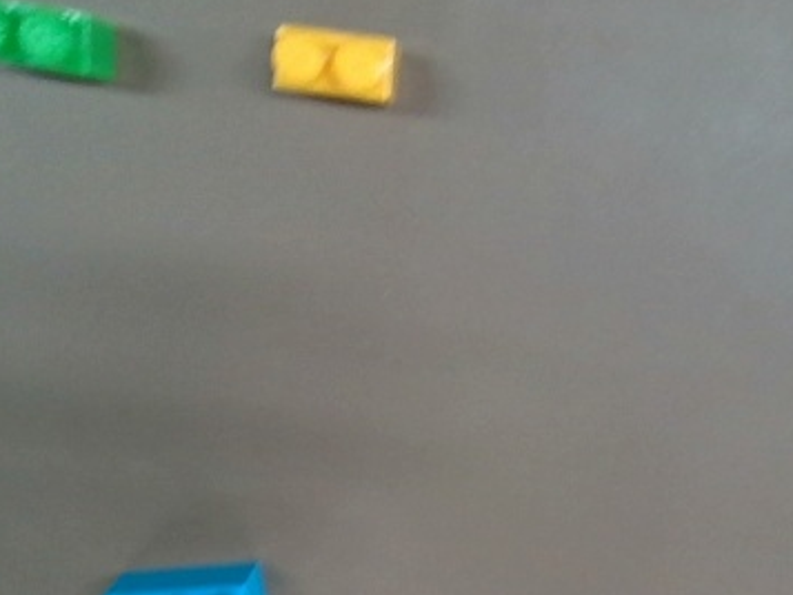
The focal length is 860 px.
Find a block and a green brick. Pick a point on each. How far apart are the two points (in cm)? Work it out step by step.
Block: pixel (329, 63), depth ≈ 46.5 cm
Green brick: pixel (63, 41), depth ≈ 44.7 cm
Gap across the image ≈ 13.7 cm
Depth gap = 46.5 - 44.7 = 1.8 cm
Distance = √(gap across the image² + depth gap²) = √(13.7² + 1.8²) = 13.8 cm
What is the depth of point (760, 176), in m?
0.53
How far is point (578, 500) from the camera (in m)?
0.59
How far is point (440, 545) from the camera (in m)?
0.59
